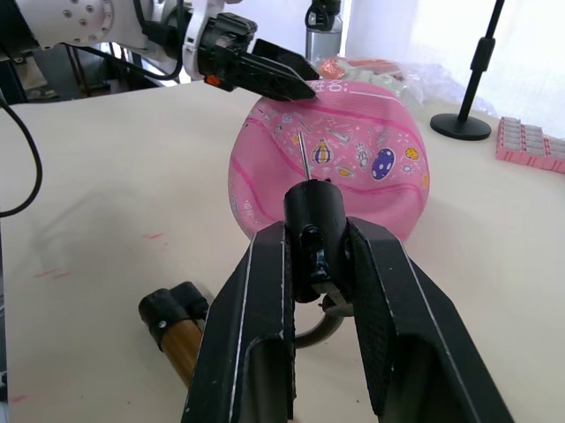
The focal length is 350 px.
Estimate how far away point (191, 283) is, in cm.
28.7
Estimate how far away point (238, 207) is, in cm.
26.7
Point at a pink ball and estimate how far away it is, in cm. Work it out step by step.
Pixel: (362, 136)
Edges: (231, 157), (427, 161)
Apparent size = sqrt((427 - 231)^2 + (161 - 157)^2) = 196 px
Actual size ≈ 15.5 cm
Depth = focal length * actual size / apparent size = 350 * 15.5 / 196 = 27.7 cm
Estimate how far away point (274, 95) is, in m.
0.30
